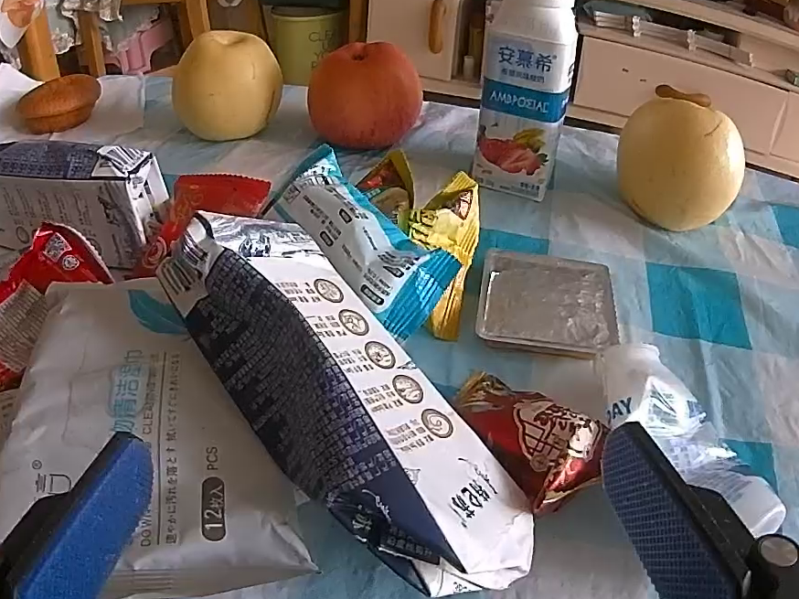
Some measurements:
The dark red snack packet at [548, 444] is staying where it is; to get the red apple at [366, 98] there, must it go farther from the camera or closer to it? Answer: Closer.
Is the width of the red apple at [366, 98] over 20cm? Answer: Nope.
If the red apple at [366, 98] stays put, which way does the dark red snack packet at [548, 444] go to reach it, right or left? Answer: Left.
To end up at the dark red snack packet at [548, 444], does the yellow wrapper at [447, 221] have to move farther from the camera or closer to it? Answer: Closer.
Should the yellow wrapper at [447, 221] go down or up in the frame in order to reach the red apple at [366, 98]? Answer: Up.
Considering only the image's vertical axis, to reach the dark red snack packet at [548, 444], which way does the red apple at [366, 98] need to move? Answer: Down.
